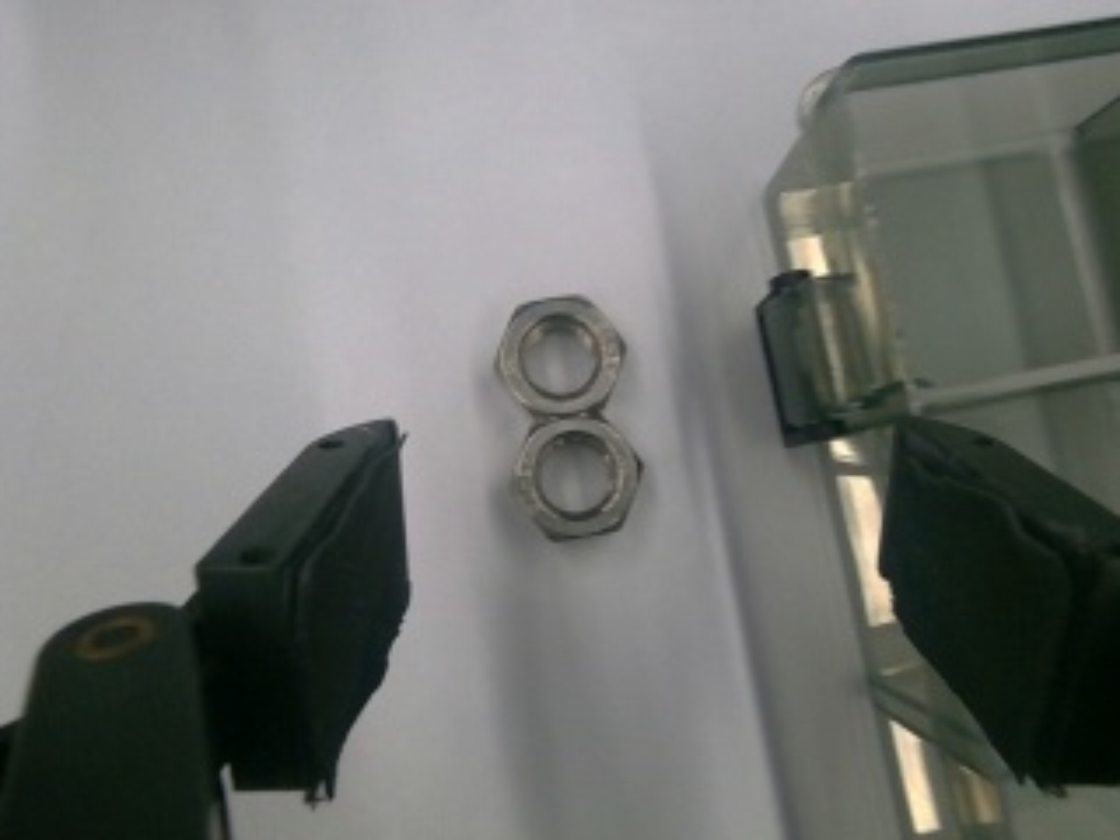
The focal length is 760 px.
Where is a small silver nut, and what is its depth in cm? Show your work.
Pixel: (565, 523)
Edges: (555, 540), (595, 421)
Span in pixels = sqrt((595 - 555)^2 + (540 - 421)^2) = 126 px
Physical span ≈ 2.2 cm
Distance = focal length * physical span / span in pixels = 760 * 2.2 / 126 = 13.3 cm
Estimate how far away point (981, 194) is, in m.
0.150
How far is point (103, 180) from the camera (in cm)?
14.4
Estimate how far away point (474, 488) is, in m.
0.143
